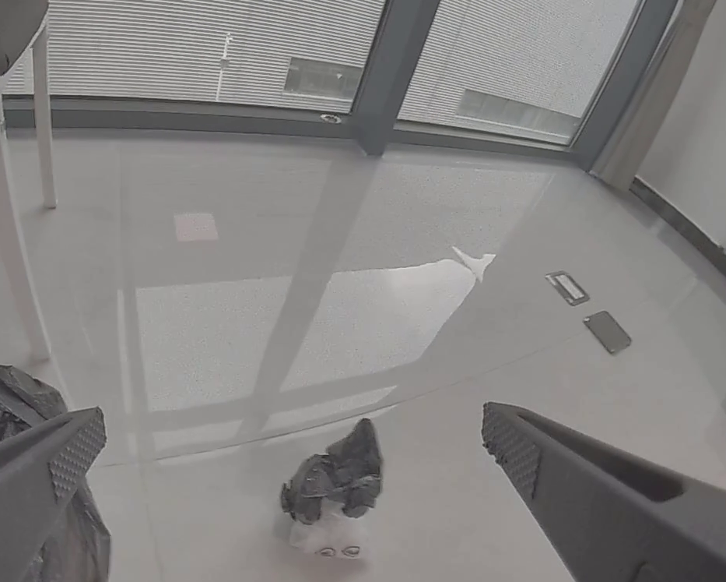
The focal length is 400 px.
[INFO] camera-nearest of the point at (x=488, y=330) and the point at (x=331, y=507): point at (x=331, y=507)
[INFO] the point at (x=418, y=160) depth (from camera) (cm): 139.6
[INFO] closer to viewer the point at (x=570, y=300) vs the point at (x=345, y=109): point at (x=570, y=300)
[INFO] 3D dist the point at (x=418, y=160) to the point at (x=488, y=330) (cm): 74.5
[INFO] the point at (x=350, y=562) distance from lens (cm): 48.5
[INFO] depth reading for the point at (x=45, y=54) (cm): 45.2
